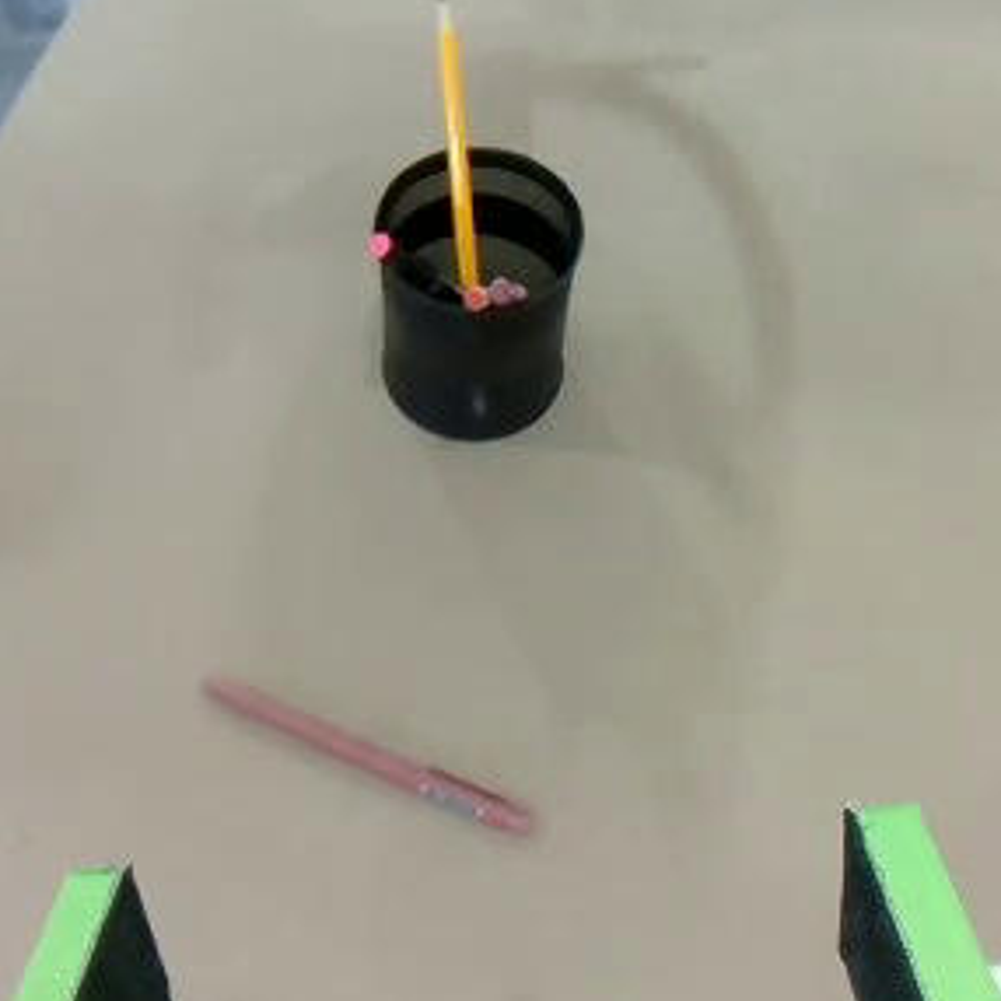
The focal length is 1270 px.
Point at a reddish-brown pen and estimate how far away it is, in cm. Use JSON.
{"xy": [372, 754], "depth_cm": 49.3}
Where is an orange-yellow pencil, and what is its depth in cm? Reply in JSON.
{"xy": [456, 141], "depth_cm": 47.9}
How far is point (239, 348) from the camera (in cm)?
57.9
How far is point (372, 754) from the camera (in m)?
0.493
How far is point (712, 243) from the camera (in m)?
0.613
